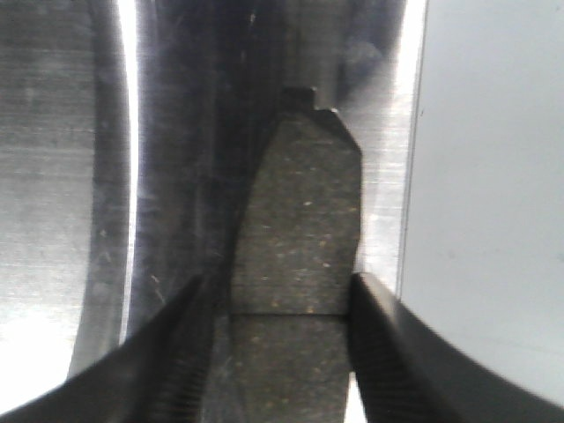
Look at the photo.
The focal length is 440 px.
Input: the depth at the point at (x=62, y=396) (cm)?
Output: About 6.6 centimetres.
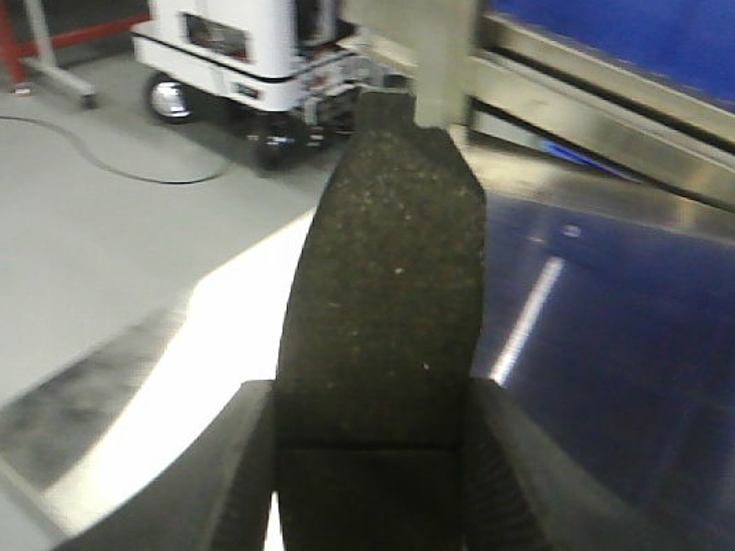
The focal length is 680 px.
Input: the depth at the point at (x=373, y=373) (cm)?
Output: About 11.6 centimetres.
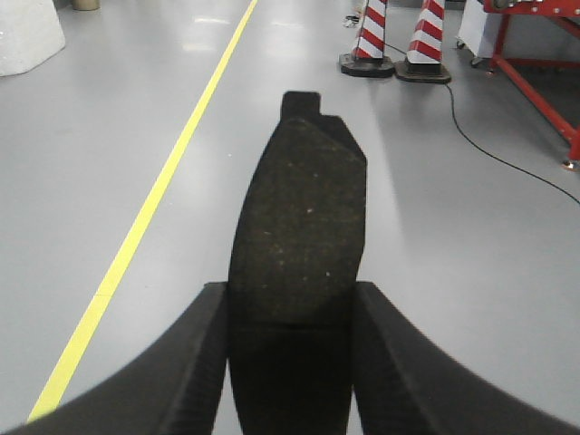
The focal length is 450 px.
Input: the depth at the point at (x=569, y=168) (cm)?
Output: About 215.5 centimetres.
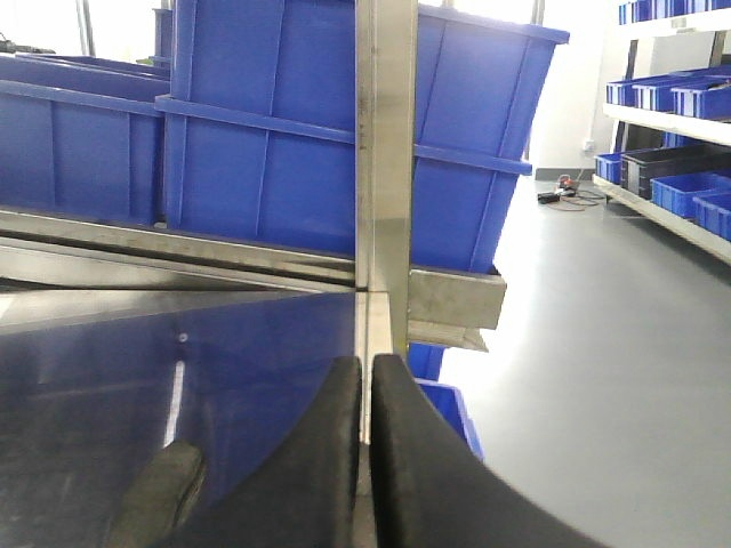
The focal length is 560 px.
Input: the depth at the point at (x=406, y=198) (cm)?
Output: About 62.1 centimetres.
